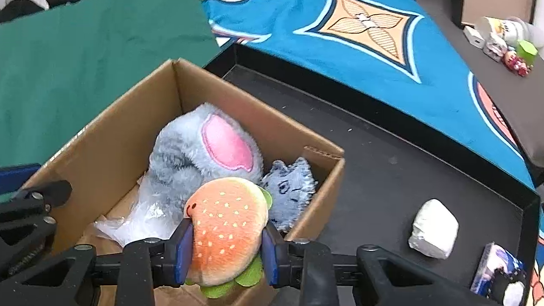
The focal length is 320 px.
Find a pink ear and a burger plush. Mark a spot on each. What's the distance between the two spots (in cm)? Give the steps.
Pink ear: at (224, 145), depth ≈ 21.3 cm
Burger plush: at (227, 210), depth ≈ 12.8 cm
Offset across the image ≈ 2.8 cm
Depth offset = 21.3 - 12.8 = 8.5 cm
Distance = √(offset across the image² + depth offset²) = √(2.8² + 8.5²) = 8.9 cm
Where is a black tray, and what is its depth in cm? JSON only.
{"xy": [401, 164], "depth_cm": 29.0}
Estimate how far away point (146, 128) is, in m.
0.253
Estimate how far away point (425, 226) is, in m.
0.228
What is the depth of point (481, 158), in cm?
25.1
